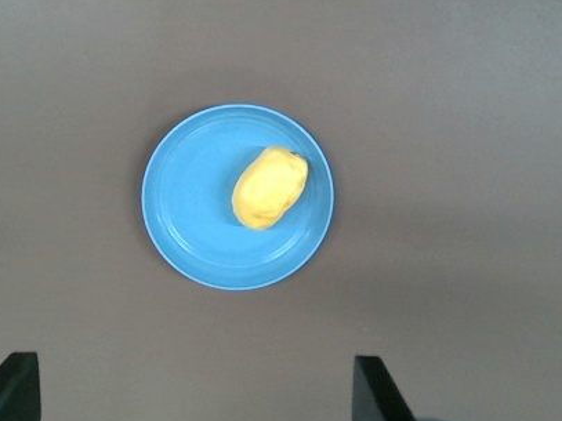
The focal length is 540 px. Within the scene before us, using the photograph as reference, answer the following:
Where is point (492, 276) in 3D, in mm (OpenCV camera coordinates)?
(238, 74, 631)

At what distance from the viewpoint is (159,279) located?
590mm

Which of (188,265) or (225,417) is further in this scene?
(225,417)

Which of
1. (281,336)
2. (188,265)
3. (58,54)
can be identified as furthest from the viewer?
(281,336)

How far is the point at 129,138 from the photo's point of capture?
0.547m

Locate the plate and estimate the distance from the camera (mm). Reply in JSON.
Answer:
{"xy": [194, 199], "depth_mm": 566}

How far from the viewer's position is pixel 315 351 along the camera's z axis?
2.073 feet

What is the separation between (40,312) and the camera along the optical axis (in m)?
0.584

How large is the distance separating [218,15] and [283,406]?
448mm

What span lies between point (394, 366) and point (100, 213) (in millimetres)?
379

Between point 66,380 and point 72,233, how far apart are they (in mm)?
176

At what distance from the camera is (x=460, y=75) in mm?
570

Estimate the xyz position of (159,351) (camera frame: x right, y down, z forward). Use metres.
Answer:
(-0.139, 0.160, 0.611)

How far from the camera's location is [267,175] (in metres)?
0.529

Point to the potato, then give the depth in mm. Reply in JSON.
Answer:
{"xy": [271, 187], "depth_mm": 531}

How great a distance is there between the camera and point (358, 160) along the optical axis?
580 millimetres

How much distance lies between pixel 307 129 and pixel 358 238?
13.4cm

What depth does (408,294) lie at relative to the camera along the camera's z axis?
62.5cm
